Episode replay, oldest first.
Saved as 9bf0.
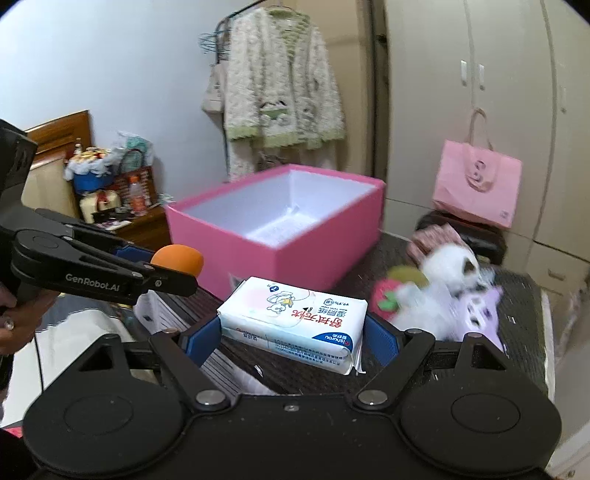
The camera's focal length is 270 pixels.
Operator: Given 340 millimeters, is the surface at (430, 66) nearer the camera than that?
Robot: No
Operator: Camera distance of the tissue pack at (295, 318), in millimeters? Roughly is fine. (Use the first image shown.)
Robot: Approx. 127 millimeters
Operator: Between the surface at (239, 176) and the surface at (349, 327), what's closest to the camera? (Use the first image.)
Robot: The surface at (349, 327)
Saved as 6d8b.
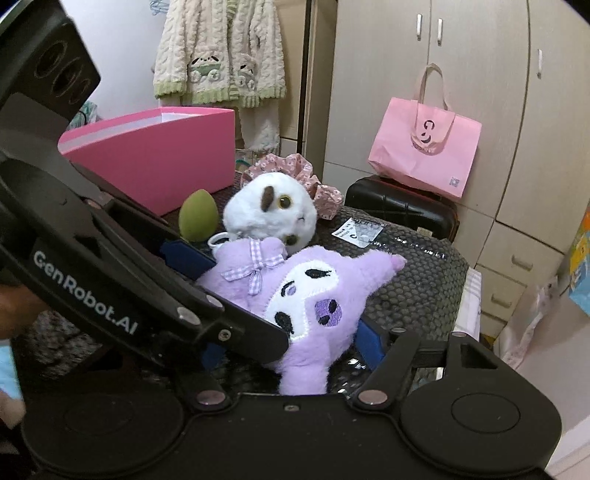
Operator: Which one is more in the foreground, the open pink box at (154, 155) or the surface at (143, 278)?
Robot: The surface at (143, 278)
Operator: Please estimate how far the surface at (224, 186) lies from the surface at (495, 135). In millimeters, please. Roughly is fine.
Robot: Approx. 841 millimeters
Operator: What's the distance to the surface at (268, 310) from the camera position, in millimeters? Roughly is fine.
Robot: Approx. 134 millimeters
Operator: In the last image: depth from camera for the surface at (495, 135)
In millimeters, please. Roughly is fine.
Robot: Approx. 630 millimeters
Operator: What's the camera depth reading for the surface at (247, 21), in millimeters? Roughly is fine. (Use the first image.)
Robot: Approx. 770 millimeters
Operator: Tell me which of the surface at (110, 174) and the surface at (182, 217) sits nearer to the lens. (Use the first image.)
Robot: The surface at (182, 217)
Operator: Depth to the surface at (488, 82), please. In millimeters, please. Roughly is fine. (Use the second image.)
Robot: Approx. 559 millimeters
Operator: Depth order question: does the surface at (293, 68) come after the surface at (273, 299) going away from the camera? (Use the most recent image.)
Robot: Yes
